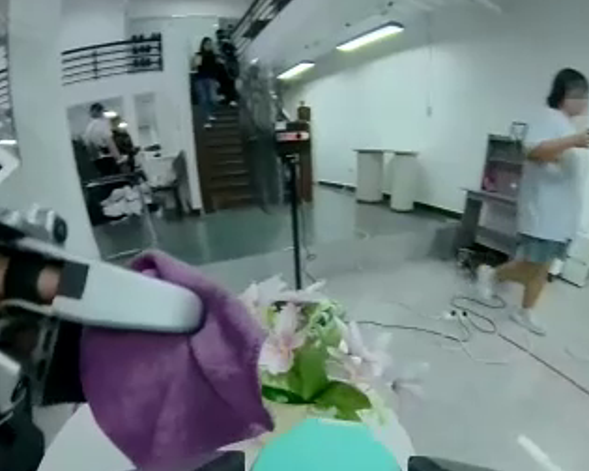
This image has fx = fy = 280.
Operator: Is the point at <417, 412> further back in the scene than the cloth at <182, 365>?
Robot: yes
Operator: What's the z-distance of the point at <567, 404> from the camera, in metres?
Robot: 0.84
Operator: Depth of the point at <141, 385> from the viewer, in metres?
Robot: 0.13
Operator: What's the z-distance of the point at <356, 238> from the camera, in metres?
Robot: 2.40
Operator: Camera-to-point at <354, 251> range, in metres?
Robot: 2.37
